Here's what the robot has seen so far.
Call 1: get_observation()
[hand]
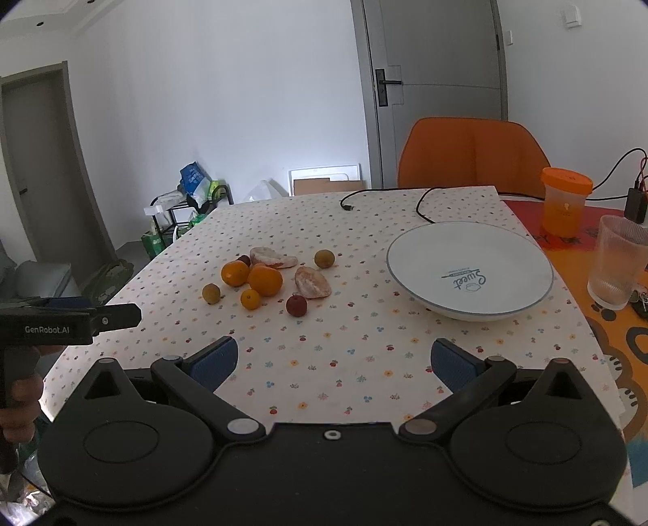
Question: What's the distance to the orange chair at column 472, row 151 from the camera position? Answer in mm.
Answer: 779

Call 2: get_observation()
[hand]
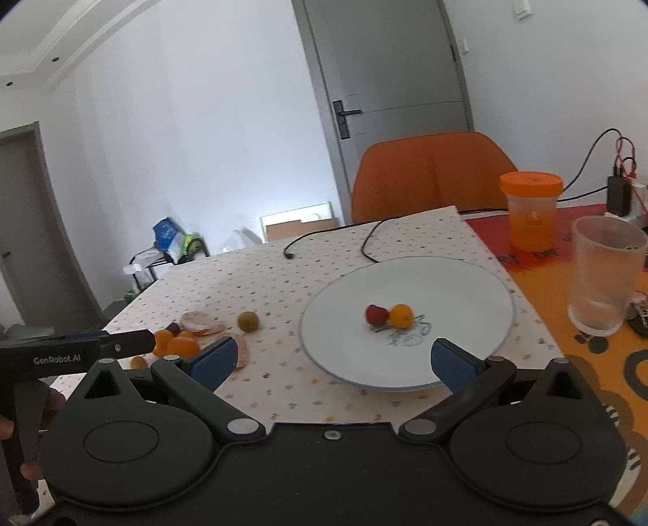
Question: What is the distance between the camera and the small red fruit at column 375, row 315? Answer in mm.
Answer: 303

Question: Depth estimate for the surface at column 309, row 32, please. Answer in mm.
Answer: 1365

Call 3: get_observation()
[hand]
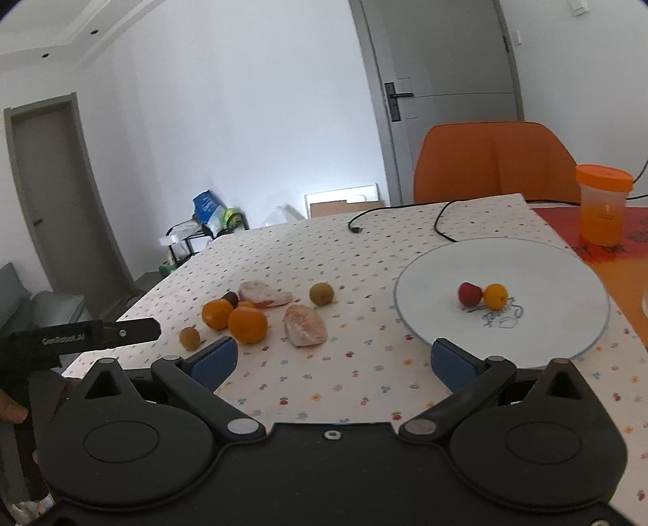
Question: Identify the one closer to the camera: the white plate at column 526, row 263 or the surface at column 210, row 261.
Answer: white plate at column 526, row 263

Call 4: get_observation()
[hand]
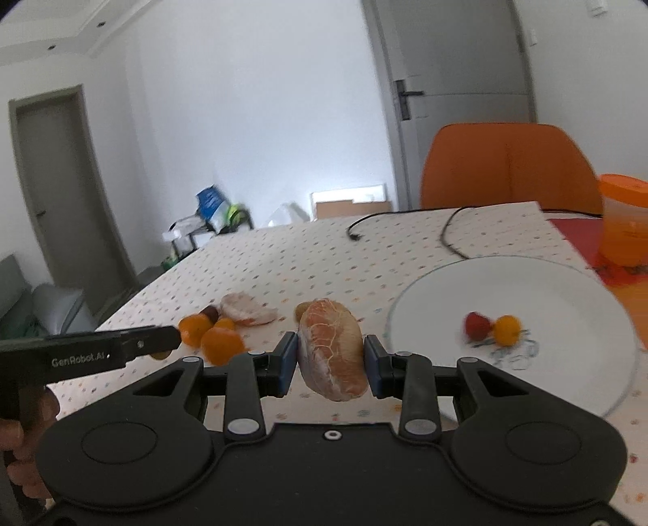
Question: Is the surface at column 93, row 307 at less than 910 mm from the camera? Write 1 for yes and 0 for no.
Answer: 0

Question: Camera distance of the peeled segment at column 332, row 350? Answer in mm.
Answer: 113

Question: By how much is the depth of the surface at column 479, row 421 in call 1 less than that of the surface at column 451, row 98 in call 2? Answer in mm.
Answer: 1411

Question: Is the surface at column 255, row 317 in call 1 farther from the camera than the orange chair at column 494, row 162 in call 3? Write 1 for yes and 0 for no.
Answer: 0

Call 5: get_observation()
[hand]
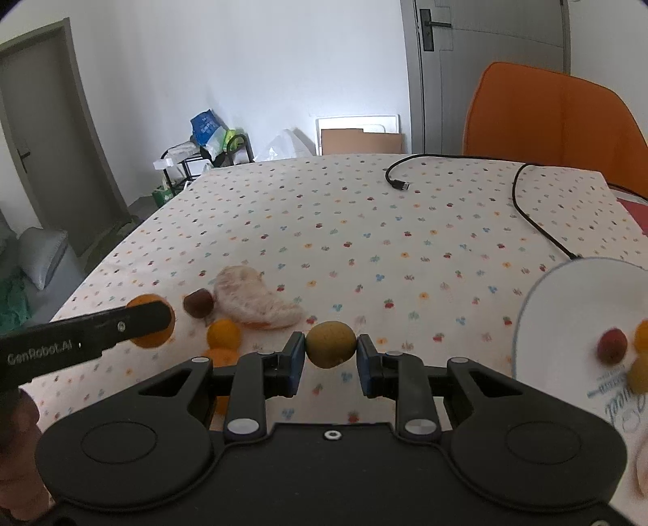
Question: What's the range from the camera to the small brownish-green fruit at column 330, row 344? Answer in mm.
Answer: 125

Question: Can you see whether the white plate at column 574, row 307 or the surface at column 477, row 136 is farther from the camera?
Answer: surface at column 477, row 136

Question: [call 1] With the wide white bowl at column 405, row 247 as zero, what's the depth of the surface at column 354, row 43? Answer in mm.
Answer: 1023

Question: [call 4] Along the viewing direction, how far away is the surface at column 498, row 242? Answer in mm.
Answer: 385

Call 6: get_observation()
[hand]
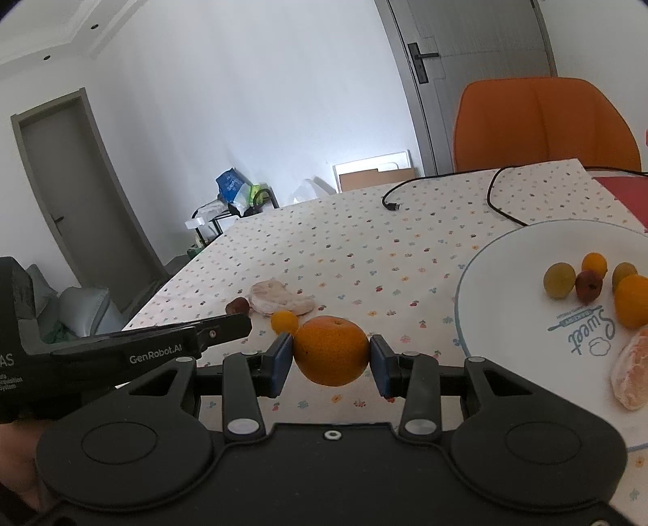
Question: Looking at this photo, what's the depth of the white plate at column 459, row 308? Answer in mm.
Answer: 174

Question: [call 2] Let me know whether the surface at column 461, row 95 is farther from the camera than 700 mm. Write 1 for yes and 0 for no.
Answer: 1

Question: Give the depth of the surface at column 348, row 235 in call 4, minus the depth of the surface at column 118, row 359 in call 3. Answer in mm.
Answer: 191

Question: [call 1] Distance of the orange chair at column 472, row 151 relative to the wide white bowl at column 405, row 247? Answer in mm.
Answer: 595

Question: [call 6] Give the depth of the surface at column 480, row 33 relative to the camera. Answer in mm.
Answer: 1055

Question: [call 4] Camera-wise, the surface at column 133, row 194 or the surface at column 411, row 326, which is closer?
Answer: surface at column 411, row 326

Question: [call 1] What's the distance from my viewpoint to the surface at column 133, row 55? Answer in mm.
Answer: 1506

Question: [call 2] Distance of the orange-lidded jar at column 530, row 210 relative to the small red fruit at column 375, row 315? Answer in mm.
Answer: 275

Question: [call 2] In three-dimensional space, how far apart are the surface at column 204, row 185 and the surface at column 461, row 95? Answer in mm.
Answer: 1724

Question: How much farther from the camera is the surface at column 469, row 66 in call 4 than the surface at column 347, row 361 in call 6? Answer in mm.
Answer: 1124

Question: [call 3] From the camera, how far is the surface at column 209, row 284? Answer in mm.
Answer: 468

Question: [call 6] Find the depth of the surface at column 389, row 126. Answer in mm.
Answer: 1530

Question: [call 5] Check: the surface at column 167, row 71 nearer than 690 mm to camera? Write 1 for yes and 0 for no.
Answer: 0

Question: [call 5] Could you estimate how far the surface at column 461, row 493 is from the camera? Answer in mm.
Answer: 36

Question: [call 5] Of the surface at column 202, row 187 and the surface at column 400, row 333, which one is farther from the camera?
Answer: surface at column 202, row 187

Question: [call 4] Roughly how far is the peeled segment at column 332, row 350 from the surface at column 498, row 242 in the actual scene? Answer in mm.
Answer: 365

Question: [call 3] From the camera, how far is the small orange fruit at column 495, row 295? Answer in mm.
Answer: 252

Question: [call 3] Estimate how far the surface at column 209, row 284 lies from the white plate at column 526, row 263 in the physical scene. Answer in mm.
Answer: 457

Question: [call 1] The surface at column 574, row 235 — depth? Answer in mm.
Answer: 415

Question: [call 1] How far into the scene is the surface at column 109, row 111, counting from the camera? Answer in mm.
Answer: 1755

